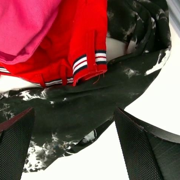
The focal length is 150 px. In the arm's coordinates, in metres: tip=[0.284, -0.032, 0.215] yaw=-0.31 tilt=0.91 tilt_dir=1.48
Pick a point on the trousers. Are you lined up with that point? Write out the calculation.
Trousers: at (80, 112)
Where the gripper would land, going straight down: (93, 101)
Error right in the picture: about -0.029 m
Error up in the picture: about -0.022 m
Picture right, in the arm's axes = (cos(yaw), sin(yaw)) = (cos(-0.31), sin(-0.31)) = (0.952, -0.305)
Picture up, in the arm's axes = (-sin(yaw), cos(yaw)) = (0.305, 0.952)
Move = error right * picture right + error up * picture up = -0.029 * (0.952, -0.305) + (-0.022) * (0.305, 0.952) = (-0.034, -0.012) m
New position = tip + move = (0.284, -0.032) + (-0.034, -0.012) = (0.250, -0.044) m
Length of the move = sqrt((-0.034)^2 + (-0.012)^2) = 0.036 m
Lined up (within 0.02 m)? 0.036 >= 0.02, so no
